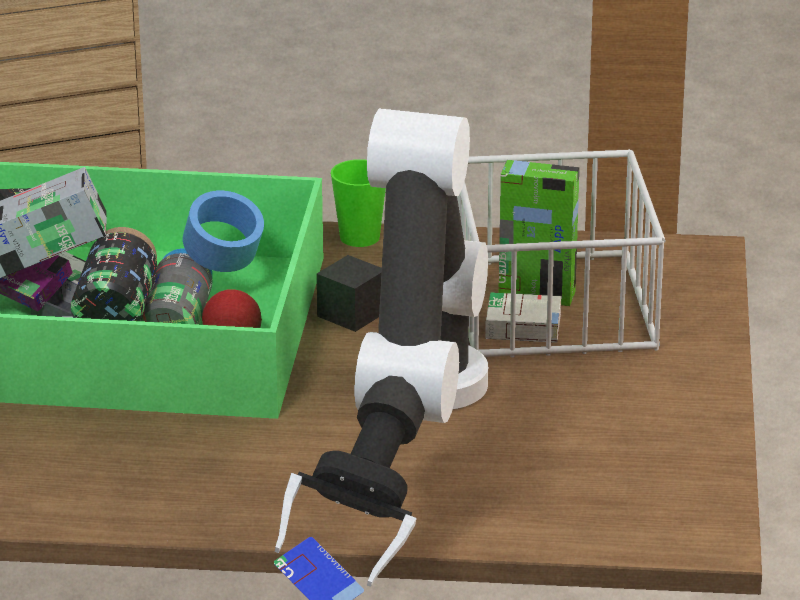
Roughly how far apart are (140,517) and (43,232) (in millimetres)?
465

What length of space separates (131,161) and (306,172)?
0.401 m

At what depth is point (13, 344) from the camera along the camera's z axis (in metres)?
3.414

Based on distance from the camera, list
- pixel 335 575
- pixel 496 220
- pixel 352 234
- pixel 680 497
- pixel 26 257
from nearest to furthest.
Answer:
pixel 335 575 < pixel 680 497 < pixel 26 257 < pixel 352 234 < pixel 496 220

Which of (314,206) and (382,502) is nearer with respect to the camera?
(382,502)

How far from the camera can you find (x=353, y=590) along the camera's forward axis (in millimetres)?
2975

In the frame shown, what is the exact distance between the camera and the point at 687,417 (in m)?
3.425

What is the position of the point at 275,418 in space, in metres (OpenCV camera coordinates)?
(-0.149, 0.142, 3.424)

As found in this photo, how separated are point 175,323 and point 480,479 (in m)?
0.409

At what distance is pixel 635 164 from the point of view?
3657 millimetres

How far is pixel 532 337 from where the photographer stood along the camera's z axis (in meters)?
3.578

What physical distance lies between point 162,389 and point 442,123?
515 millimetres

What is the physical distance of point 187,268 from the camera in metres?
3.591

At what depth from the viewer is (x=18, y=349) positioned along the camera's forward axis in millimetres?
3417

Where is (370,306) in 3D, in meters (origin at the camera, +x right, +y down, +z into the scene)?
(-0.037, 0.008, 3.612)

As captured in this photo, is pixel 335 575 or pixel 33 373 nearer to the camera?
pixel 335 575

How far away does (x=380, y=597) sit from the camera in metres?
4.442
